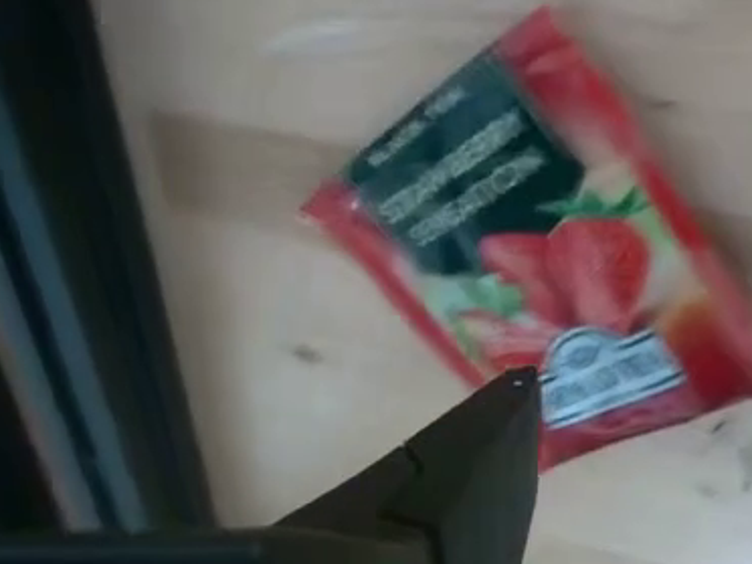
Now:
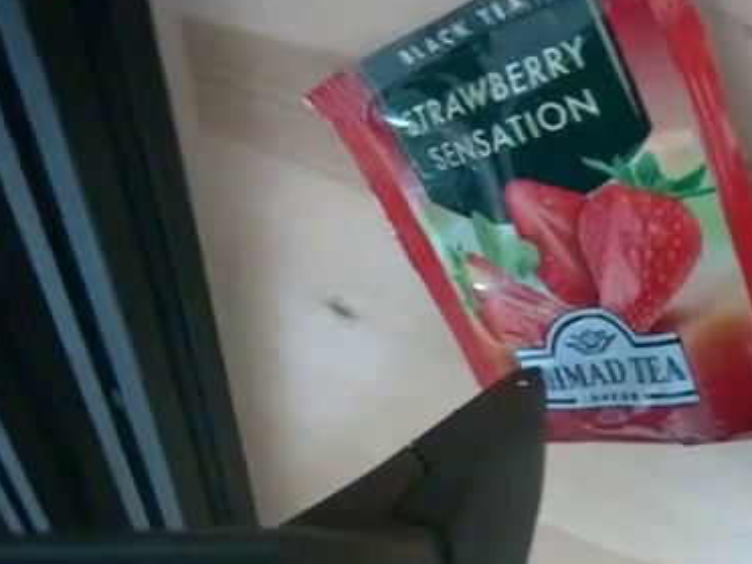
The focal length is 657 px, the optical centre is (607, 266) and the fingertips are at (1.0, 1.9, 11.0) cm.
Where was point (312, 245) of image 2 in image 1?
[274, 298]
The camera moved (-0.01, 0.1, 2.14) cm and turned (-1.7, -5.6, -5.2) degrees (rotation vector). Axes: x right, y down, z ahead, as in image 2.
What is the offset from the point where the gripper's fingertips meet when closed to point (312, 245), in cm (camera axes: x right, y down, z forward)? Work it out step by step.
Match in image 1: (274, 298)
Lens distortion: small
With the camera's turn undone = (274, 298) rotated by (1.7, 5.6, 5.2) degrees = (351, 251)
Disparity in x = 351 − 312 = 39 px
Pixels from centre = 351 − 607 = -256 px
Depth = (focal length × move right − pixels from centre × move ahead) ÷ disparity = (657 × (-0.01) − (-256) × 2.14) ÷ 39 = (-6.57 − (-547.84)) ÷ 39 = 541.27 ÷ 39 = 13.9 cm
Right of the camera = (x − centre x) × depth ÷ focal length = (312 − 607) × 13.9 ÷ 657 = -6.2 cm
Down from the camera = (y − centre y) × depth ÷ focal length = (245 − 266) × 13.9 ÷ 657 = -0.4 cm
Offset = (right, down, depth) − fingertips = (-6.2, -0.4, 13.9) − (1.0, 1.9, 11.0) = (-7.2, -2.3, 2.9) cm
Would the fingertips close on that exact spot? no
